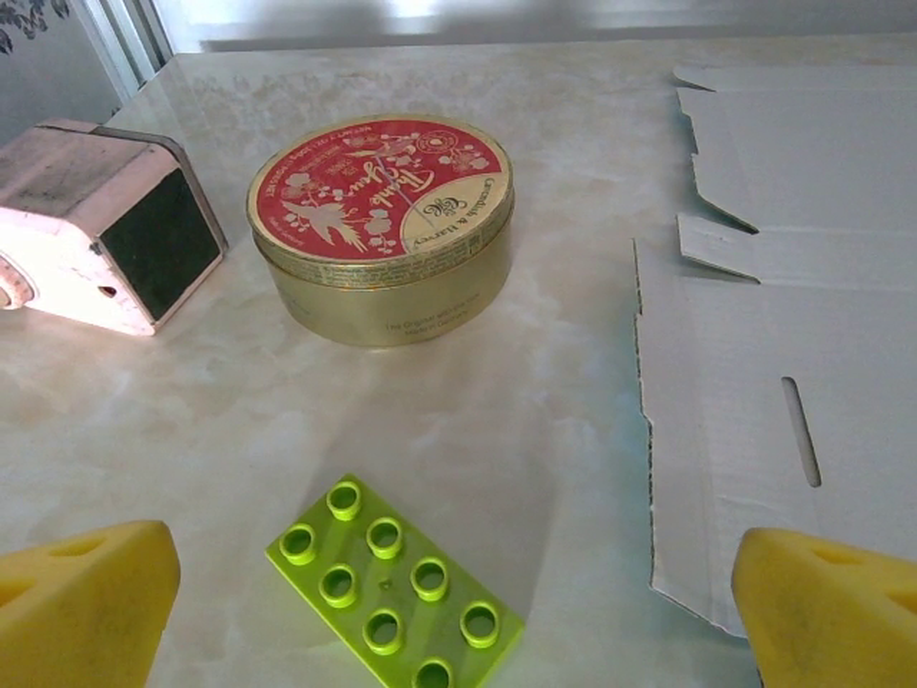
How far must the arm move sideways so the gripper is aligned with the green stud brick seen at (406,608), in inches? 0.4 in left.
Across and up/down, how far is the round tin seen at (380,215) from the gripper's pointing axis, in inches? 1.0 in left / 1.1 in up.
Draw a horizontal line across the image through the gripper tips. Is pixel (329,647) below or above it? Below.
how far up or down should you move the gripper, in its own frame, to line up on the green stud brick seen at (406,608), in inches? 1.7 in down.
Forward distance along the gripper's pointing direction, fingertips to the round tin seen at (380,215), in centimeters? Approx. 12.5 cm.
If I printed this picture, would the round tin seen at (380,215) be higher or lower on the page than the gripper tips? Higher.
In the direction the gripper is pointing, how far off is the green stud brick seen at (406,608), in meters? Approx. 0.024 m.
